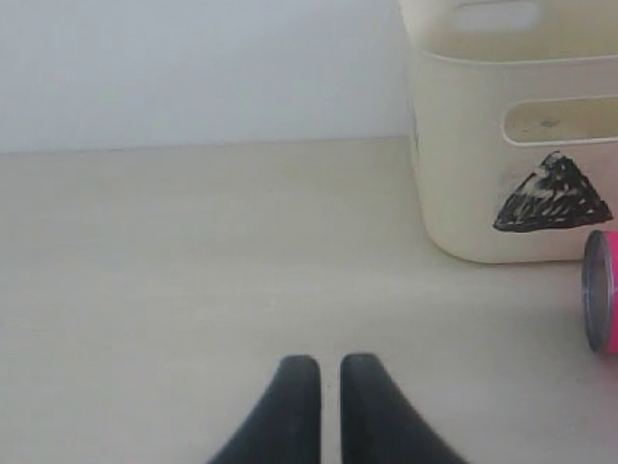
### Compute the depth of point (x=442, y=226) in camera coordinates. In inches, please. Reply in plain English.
The z-distance from the camera to point (x=442, y=226) is 19.2 inches.

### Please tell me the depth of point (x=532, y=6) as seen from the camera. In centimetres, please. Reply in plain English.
Along the camera's viewing axis, point (x=532, y=6) is 61.5 centimetres out.

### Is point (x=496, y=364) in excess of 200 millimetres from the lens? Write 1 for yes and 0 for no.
1

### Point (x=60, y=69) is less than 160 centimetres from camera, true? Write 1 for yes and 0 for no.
1

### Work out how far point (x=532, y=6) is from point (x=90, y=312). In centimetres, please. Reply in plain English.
From point (x=532, y=6) to point (x=90, y=312) it is 43.9 centimetres.

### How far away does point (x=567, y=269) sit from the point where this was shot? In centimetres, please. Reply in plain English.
The camera is separated from point (x=567, y=269) by 47.5 centimetres.

